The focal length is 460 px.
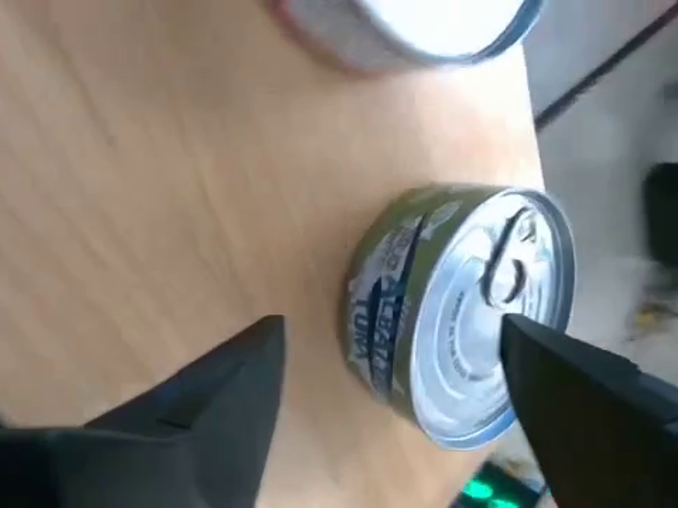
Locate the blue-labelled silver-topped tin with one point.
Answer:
[461, 332]

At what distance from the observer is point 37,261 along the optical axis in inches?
3.94

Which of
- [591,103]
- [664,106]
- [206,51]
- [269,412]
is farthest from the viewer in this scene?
[664,106]

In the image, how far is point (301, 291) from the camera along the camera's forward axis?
14.3cm

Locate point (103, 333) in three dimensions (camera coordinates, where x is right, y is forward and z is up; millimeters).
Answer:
(-56, 111, -19)

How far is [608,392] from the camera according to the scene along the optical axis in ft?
0.218

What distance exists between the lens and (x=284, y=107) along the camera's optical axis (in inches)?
4.99

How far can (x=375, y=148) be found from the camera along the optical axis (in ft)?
0.486

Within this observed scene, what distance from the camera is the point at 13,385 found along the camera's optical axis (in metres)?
0.103

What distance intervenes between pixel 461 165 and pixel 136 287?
12.1 cm

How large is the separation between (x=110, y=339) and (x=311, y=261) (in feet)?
0.193

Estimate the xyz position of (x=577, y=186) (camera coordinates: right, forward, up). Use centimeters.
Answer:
(117.9, 222.1, 33.2)

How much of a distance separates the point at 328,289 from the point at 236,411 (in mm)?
79

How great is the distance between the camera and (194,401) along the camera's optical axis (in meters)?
0.065

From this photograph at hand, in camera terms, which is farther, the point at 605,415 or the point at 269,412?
the point at 269,412

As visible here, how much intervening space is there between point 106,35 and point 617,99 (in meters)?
2.772

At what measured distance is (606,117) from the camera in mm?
2273

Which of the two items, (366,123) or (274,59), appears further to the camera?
(366,123)
